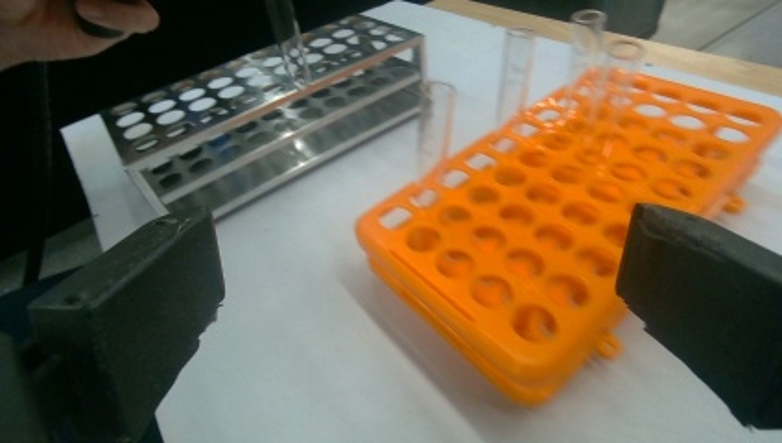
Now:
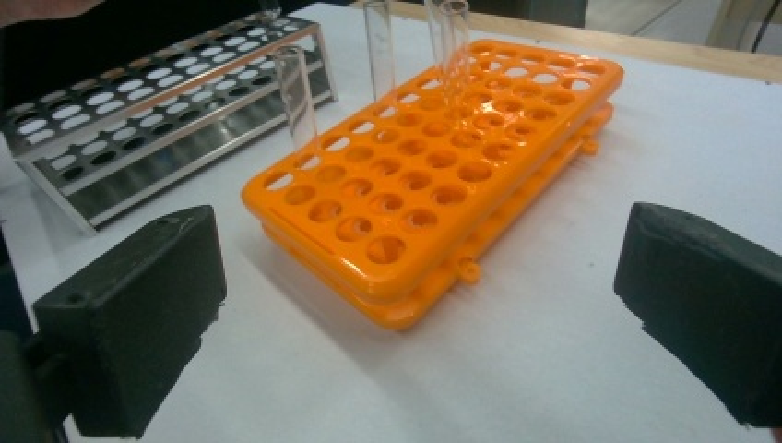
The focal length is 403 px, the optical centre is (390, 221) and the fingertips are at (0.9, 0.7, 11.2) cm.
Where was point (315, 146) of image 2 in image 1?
[430, 179]
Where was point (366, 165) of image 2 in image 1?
[492, 210]
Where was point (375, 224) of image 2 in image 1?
[516, 288]
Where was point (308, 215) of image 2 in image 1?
[436, 266]
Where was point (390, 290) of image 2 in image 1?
[540, 374]
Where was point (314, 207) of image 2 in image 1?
[441, 257]
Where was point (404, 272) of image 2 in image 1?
[559, 357]
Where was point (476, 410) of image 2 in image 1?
out of view
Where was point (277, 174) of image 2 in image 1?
[392, 208]
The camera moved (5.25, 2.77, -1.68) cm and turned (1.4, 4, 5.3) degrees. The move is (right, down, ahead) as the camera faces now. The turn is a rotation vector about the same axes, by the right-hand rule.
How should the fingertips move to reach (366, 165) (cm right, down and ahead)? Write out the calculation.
Same point in image 1: (492, 210)
Lens distortion: small
Without the rotation = (492, 210) rotated by (-1.4, -4, -5.3) degrees = (462, 212)
Parallax in x = 462 − 366 = 96 px
Pixels from centre = 462 − 390 = 72 px
Depth = (focal length × move right − pixels from centre × move ahead) / parallax = (403 × 5.25 − 72 × (-1.68)) / 96 = (2115.75 − (-120.96)) / 96 = 2236.71 / 96 = 23.3 cm
Right of the camera = (x − centre x) × depth / focal length = (366 − 390) × 23.3 / 403 = -1.4 cm
Down from the camera = (y − centre y) × depth / focal length = (165 − 221) × 23.3 / 403 = -3.2 cm
Offset = (right, down, depth) − fingertips = (-1.4, -3.2, 23.3) − (0.9, 0.7, 11.2) = (-2.3, -3.9, 12.1) cm
Between the fingers? no
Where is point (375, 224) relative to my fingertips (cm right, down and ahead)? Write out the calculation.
Same point in image 1: (516, 288)
Lens distortion: small
Without the rotation = (516, 288) rotated by (-1.4, -4, -5.3) degrees = (492, 286)
Parallax in x = 492 − 375 = 117 px
Pixels from centre = 492 − 390 = 102 px
Depth = (focal length × move right − pixels from centre × move ahead) / parallax = (403 × 5.25 − 102 × (-1.68)) / 117 = (2115.75 − (-171.36)) / 117 = 2287.11 / 117 = 19.5 cm
Right of the camera = (x − centre x) × depth / focal length = (375 − 390) × 19.5 / 403 = -0.7 cm
Down from the camera = (y − centre y) × depth / focal length = (224 − 221) × 19.5 / 403 = 0.1 cm
Offset = (right, down, depth) − fingertips = (-0.7, 0.1, 19.5) − (0.9, 0.7, 11.2) = (-1.6, -0.6, 8.3) cm
Between the fingers? no
